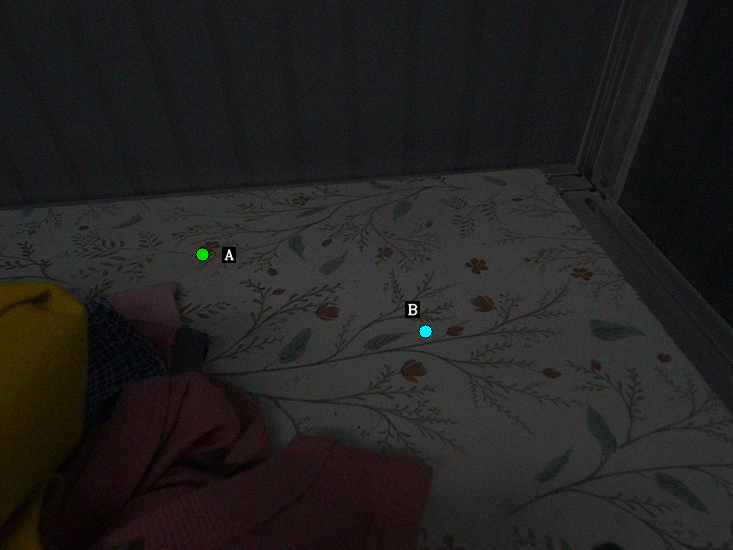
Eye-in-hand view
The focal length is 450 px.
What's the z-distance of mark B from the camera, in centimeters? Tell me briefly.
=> Roughly 28.6 centimeters from the viewpoint.
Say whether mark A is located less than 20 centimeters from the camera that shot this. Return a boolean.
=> False
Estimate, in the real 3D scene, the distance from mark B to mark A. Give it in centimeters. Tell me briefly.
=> ~19.1 centimeters
